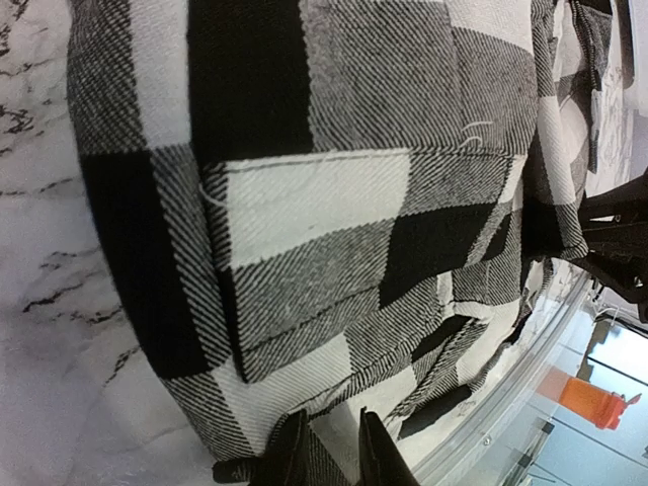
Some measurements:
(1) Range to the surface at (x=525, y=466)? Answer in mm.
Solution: Approximately 539 mm.
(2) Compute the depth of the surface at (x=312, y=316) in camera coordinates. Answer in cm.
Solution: Depth: 7.1 cm.
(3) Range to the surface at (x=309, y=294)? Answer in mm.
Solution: That's 68 mm.
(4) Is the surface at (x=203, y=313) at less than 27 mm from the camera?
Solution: No
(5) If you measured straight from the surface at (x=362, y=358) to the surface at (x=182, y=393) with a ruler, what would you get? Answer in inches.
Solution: Roughly 1.9 in in a straight line.
